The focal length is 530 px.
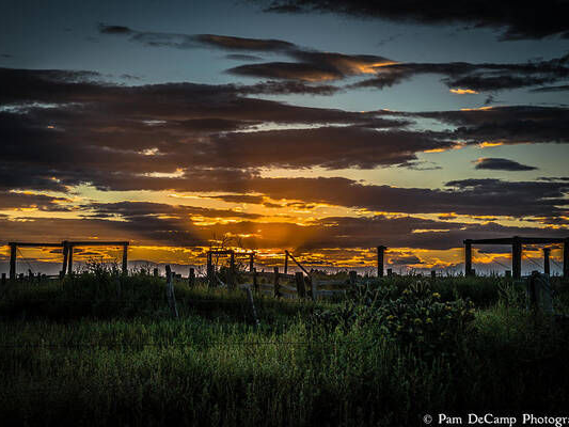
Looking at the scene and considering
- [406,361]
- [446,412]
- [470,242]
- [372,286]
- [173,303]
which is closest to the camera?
[446,412]

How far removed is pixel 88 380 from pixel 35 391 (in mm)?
730

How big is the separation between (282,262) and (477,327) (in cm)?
2222

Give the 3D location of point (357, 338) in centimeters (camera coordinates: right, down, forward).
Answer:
(128, 221, 944)

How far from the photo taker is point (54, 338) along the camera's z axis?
12283 mm

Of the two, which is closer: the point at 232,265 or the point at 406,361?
the point at 406,361

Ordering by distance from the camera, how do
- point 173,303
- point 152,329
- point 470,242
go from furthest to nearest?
point 470,242, point 173,303, point 152,329

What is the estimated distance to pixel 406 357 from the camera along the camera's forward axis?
29.9ft

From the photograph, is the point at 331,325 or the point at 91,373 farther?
the point at 331,325

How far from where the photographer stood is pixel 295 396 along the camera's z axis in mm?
7191

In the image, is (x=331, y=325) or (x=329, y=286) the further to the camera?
(x=329, y=286)

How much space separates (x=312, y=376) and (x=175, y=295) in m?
13.4

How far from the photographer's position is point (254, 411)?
21.5 ft

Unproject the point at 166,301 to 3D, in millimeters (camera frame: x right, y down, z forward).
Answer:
(-4298, 3201, 19327)

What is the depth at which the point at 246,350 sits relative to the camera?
31.4ft

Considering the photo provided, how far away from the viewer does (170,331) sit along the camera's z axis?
44.5 feet

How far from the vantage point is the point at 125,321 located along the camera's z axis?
15880 mm

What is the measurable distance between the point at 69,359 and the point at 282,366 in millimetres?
4139

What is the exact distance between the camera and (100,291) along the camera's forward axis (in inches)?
797

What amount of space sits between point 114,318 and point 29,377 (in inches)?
300

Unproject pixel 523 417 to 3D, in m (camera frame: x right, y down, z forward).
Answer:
(3.12, 2.67, 7.04)

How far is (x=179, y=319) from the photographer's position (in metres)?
15.8

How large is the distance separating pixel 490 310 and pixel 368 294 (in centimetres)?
350
